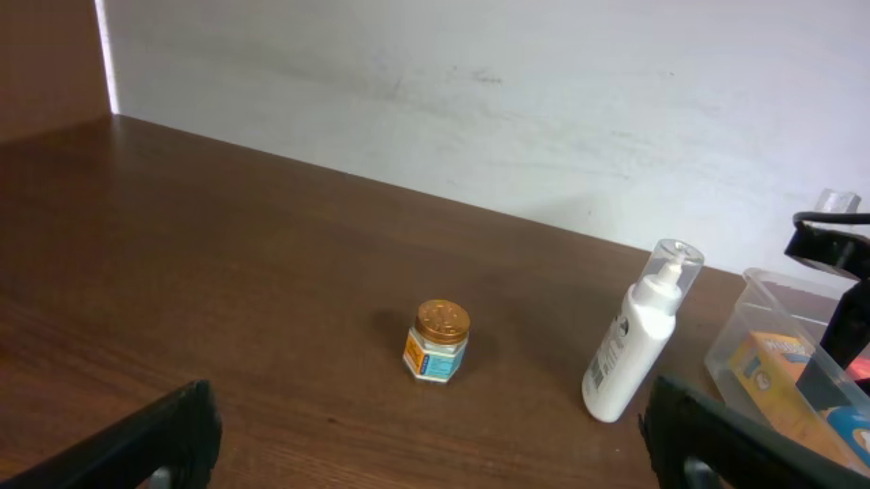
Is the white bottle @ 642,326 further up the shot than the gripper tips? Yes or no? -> Yes.
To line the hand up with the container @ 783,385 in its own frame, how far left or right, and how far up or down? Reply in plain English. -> To center the container @ 783,385 on the tool axis, the gripper moves 24.4 centimeters right and 15.1 centimeters down.
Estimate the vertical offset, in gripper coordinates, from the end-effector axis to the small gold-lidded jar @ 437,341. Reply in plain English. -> The gripper should go 12.0 centimeters down.
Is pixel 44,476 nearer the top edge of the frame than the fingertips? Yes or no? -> No.
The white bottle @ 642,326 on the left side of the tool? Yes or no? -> no
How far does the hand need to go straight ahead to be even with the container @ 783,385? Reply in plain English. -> That'd be 16.2 centimeters.
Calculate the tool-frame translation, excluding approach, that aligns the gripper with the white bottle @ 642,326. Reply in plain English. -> It's 13.2 centimeters right and 9.8 centimeters down in the gripper's frame.
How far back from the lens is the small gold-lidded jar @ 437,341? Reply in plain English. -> Looks like 30.3 centimeters.
